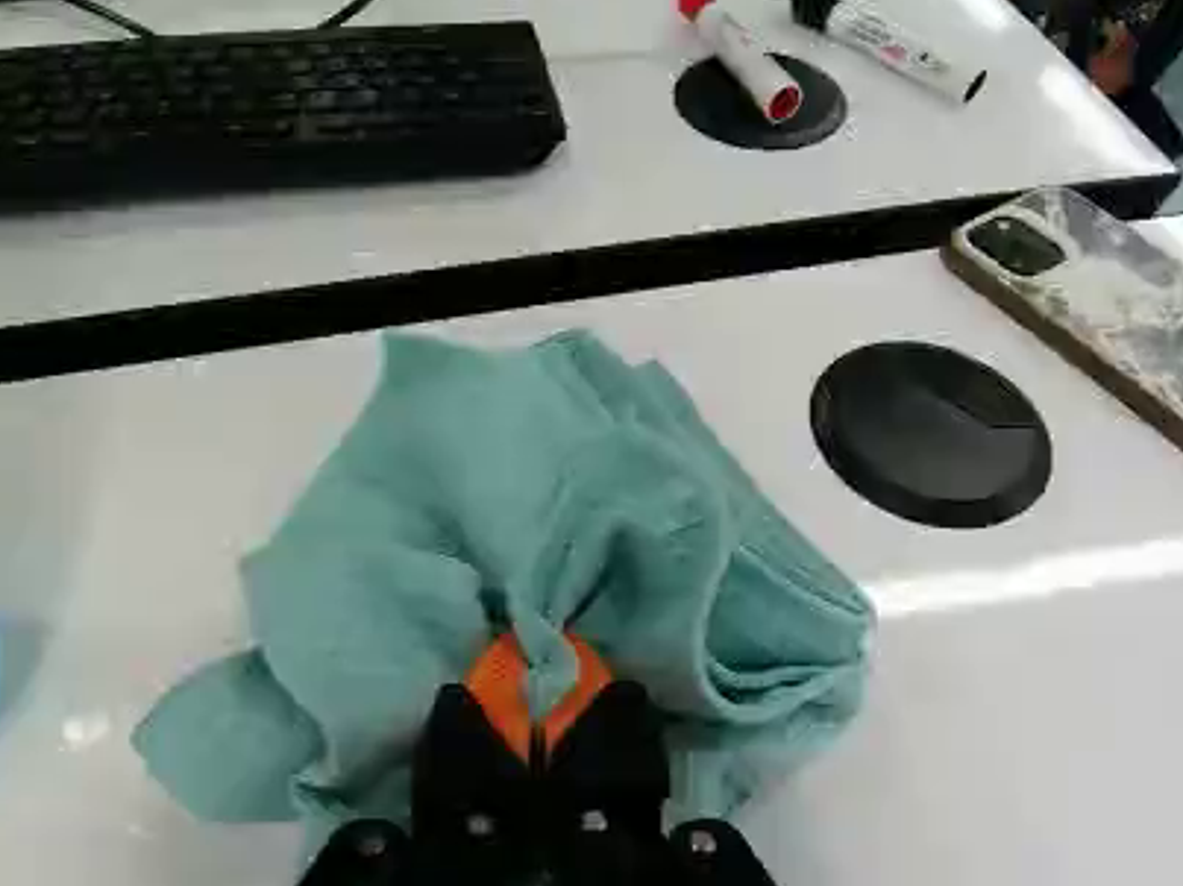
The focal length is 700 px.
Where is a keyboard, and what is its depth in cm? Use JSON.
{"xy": [95, 121], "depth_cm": 31.5}
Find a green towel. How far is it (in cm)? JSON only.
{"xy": [421, 503], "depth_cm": 16.0}
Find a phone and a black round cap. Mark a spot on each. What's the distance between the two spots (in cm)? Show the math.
Phone: pixel (1169, 335), depth ≈ 28.2 cm
Black round cap: pixel (932, 435), depth ≈ 26.9 cm
Gap across the image ≈ 11.5 cm
Depth gap = 28.2 - 26.9 = 1.3 cm
Total distance = √(gap across the image² + depth gap²) = √(11.5² + 1.3²) = 11.6 cm
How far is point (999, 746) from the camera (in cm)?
21.4
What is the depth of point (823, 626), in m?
0.161
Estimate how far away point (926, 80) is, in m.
0.372
